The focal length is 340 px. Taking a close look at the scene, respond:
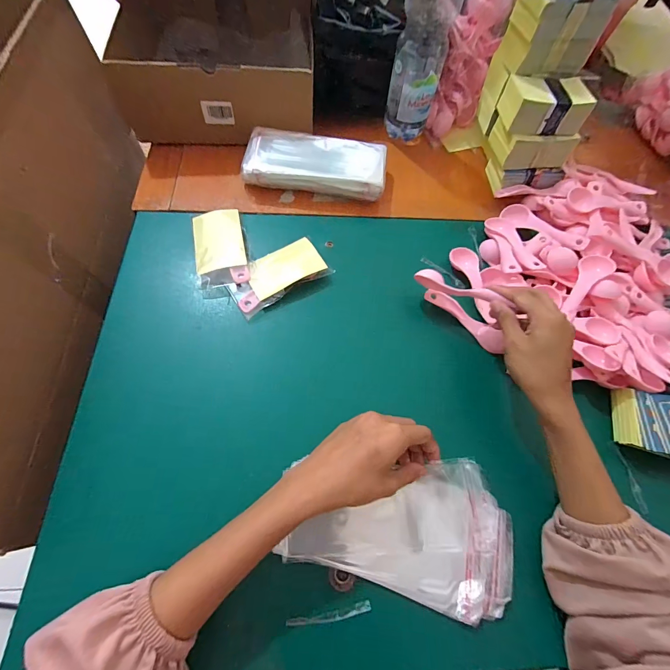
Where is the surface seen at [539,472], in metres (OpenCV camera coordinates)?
(0.200, 0.134, 0.329)

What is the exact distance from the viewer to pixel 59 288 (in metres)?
0.391

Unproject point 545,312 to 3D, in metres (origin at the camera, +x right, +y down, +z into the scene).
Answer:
(0.192, -0.020, 0.307)

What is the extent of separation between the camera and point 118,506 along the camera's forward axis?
316mm

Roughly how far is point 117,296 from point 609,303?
57.2 cm

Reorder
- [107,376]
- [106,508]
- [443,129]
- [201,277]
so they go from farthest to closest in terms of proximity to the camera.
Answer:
1. [443,129]
2. [201,277]
3. [107,376]
4. [106,508]

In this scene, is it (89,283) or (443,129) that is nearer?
(89,283)

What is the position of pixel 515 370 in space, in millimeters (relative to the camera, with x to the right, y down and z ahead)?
(168, 33, 314)

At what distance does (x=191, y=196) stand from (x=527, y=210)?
461mm

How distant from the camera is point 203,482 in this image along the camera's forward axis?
1.159ft

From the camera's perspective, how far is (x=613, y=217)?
0.440m

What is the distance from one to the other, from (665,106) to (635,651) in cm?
74.0

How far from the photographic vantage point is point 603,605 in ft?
0.827

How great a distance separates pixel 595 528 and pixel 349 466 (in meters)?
0.199

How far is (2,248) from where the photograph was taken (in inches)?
12.89

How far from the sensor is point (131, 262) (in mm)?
409

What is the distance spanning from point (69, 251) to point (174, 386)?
0.213m

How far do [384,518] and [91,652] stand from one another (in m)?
0.220

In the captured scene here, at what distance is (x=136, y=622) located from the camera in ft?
0.705

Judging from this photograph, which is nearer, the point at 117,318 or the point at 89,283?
the point at 117,318

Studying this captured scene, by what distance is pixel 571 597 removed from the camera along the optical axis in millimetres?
266

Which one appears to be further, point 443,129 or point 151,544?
point 443,129

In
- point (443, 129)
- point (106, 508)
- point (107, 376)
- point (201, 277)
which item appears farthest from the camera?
point (443, 129)
